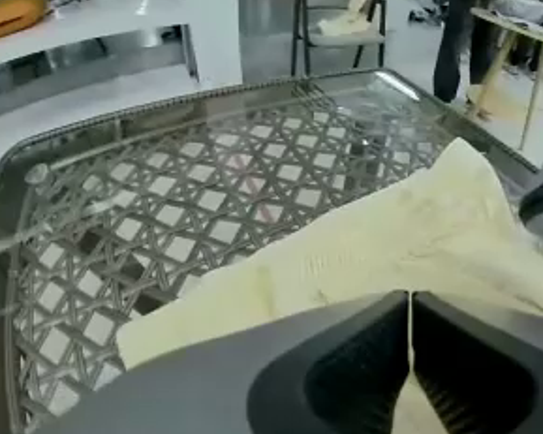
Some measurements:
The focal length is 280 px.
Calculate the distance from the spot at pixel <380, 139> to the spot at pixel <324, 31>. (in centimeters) In the real scene, the spot at pixel <380, 139> and the spot at pixel <324, 31> are separated by 120.8 cm, point to point.
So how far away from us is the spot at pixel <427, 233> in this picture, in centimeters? The range from the camera to the spot at pixel <427, 233> is 19.5 cm.
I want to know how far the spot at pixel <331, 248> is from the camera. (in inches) In camera coordinates, the spot at pixel <331, 248> has a depth of 8.3 in.
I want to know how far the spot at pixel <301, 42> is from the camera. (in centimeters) The range from the camera to the spot at pixel <301, 42> is 134.5 cm.
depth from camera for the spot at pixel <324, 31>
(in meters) From the lens, the spot at pixel <324, 31> is about 1.224 m away.
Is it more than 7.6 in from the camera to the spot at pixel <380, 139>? yes
